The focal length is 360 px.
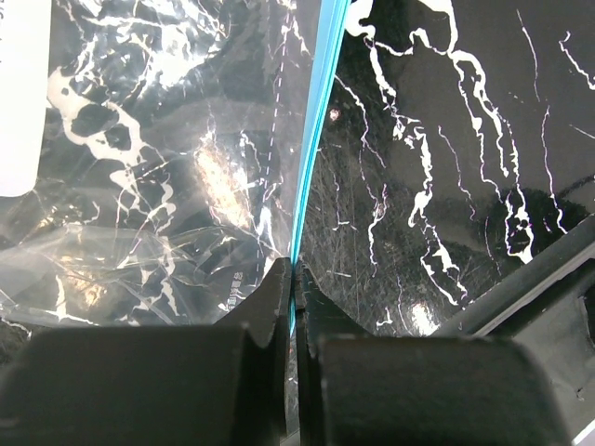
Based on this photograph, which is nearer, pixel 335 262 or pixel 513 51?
pixel 335 262

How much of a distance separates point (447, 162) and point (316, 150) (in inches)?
3.19

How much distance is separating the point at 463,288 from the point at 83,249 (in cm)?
20.6

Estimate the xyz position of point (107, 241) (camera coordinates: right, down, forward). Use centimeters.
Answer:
(-7.9, 0.6, 14.9)

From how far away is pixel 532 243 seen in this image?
23.9 centimetres

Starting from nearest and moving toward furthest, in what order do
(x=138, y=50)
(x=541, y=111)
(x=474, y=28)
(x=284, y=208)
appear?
1. (x=138, y=50)
2. (x=284, y=208)
3. (x=474, y=28)
4. (x=541, y=111)

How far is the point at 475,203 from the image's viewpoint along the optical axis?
216mm

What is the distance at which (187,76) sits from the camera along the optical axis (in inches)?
5.94

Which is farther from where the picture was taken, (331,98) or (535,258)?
(535,258)

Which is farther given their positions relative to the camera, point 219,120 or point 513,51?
point 513,51

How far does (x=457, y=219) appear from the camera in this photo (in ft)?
0.699

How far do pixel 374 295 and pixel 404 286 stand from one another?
0.020 m

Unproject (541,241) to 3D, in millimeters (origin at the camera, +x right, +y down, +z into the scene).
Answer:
(163, 10, 242)

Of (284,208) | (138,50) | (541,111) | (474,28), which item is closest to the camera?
(138,50)

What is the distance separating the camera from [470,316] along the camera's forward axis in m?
0.231

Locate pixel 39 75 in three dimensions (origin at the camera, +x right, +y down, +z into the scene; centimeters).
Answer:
(-9.6, -5.6, 13.3)

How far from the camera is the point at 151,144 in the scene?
15.0cm

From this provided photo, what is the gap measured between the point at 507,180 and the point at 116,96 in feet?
0.715

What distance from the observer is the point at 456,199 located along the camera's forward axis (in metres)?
0.211

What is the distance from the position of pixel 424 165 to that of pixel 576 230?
0.475 ft

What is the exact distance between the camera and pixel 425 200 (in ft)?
0.665

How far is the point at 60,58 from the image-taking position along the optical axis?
0.442 ft

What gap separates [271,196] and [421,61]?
0.108m
